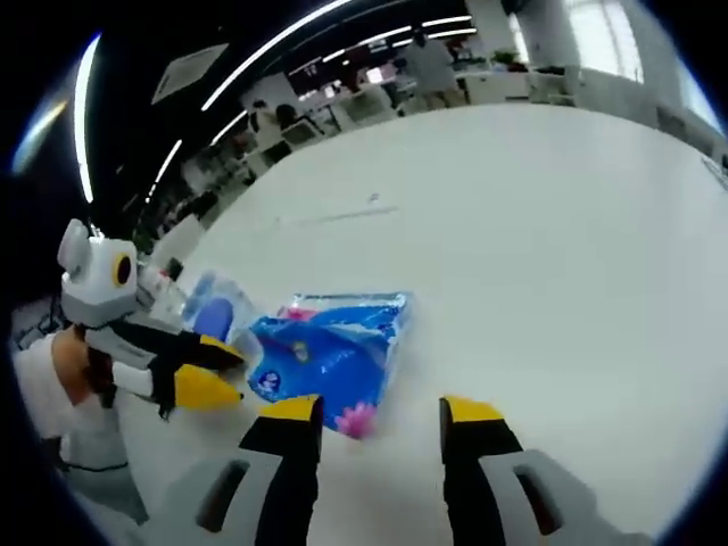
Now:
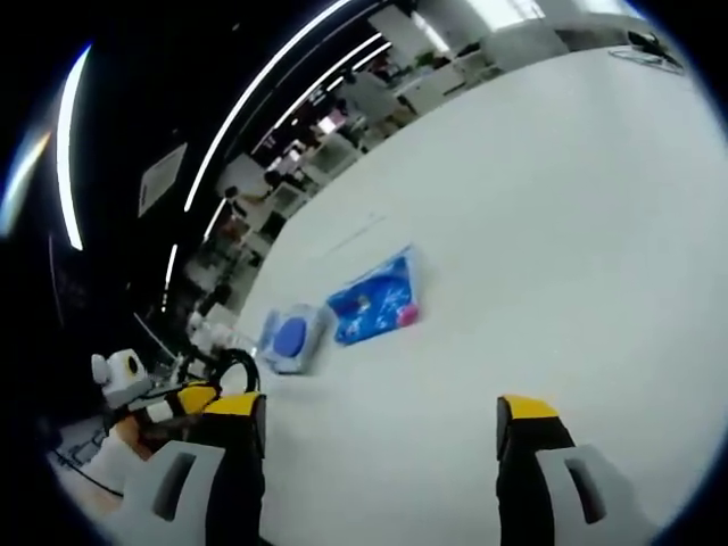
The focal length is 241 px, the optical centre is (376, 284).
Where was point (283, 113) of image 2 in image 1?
[338, 50]
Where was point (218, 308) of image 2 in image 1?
[190, 222]
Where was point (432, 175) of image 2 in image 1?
[479, 185]
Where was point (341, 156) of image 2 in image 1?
[375, 110]
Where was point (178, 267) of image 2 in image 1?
[175, 163]
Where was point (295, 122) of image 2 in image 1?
[345, 63]
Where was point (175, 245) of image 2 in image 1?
[180, 140]
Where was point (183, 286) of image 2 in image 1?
[175, 182]
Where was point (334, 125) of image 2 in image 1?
[382, 79]
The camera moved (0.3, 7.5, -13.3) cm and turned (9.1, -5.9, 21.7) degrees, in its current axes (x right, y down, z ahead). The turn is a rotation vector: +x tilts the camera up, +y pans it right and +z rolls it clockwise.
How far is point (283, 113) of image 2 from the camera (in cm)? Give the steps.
Match in image 1: (338, 50)
Lens distortion: too large to triangulate
Depth by eye ≈ 362.7 cm
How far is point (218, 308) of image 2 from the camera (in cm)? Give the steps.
Match in image 1: (190, 222)
Lens distortion: too large to triangulate
Depth by eye ≈ 188.8 cm
